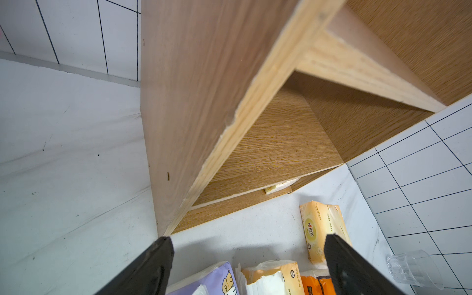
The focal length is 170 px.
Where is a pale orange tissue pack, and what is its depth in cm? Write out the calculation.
Location: (322, 217)
Endpoints: (304, 234), (345, 226)
Apparent size = √((345 − 304)² + (234 − 226)²) = 42 px
Real size ≈ 10.3 cm
Depth = focal length × real size / apparent size = 170 × 10.3 / 42 = 41.7 cm
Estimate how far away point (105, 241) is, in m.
0.235
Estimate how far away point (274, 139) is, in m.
0.258
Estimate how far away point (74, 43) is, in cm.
32.1
